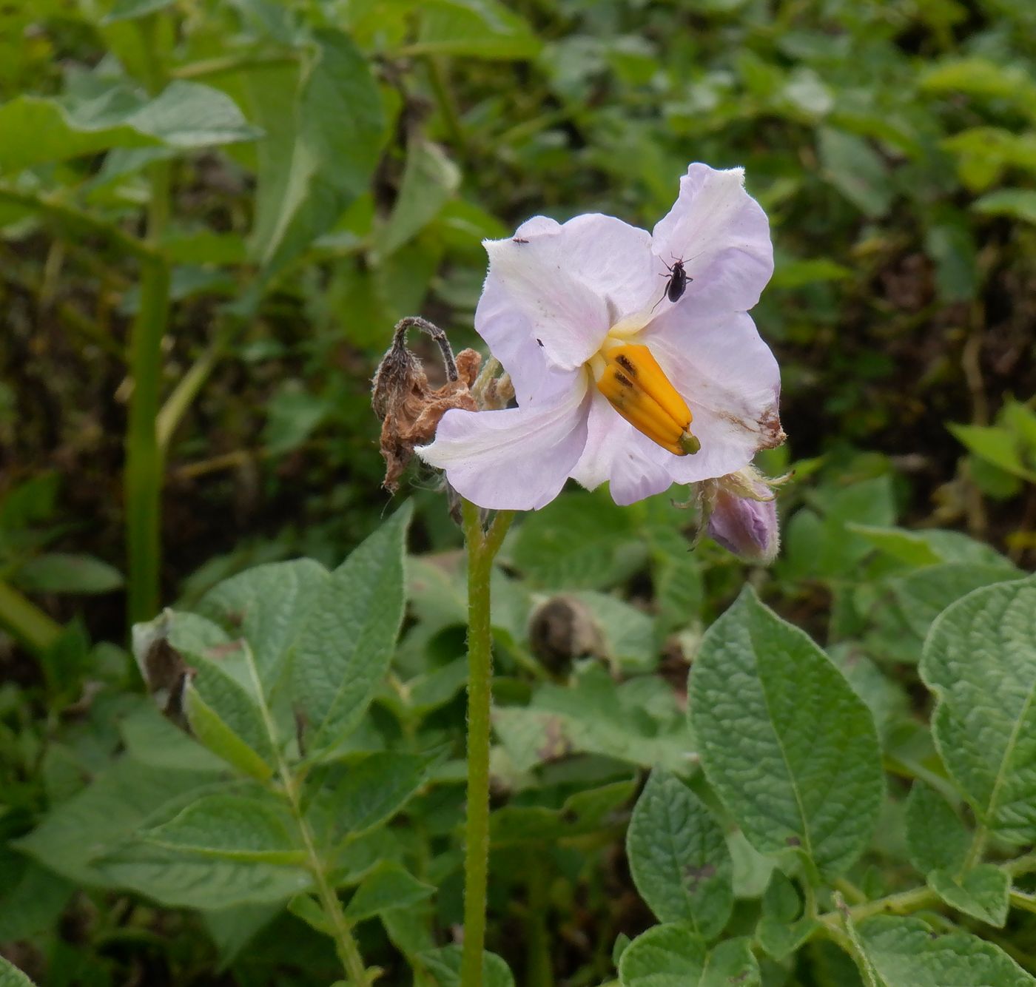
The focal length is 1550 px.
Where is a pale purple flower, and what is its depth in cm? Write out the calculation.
Location: (609, 313)
Opposite edges: (460, 493), (764, 223)
Apparent size = √((764 − 460)² + (493 − 223)²) = 407 px
Actual size ≈ 3.4 cm
Distance = focal length × actual size ÷ apparent size = 1550 × 3.4 ÷ 407 = 12.9 cm
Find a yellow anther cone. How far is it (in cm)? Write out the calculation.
Location: (647, 398)
Opposite edges: (608, 349), (691, 453)
Apparent size = √((691 − 608)² + (453 − 349)²) = 133 px
Actual size ≈ 1.1 cm
Distance = focal length × actual size ÷ apparent size = 1550 × 1.1 ÷ 133 = 12.8 cm
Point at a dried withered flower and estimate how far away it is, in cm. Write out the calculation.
Location: (416, 395)
Opposite edges: (383, 484), (442, 331)
Apparent size = √((442 − 383)² + (484 − 331)²) = 164 px
Actual size ≈ 1.4 cm
Distance = focal length × actual size ÷ apparent size = 1550 × 1.4 ÷ 164 = 13.2 cm
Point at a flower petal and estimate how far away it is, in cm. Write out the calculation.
Location: (514, 447)
Opposite edges: (448, 476), (587, 412)
Apparent size = √((587 − 448)² + (476 − 412)²) = 153 px
Actual size ≈ 1.2 cm
Distance = focal length × actual size ÷ apparent size = 1550 × 1.2 ÷ 153 = 12.2 cm
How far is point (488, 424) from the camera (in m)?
0.124
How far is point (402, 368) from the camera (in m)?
0.135
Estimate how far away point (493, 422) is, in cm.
12.4
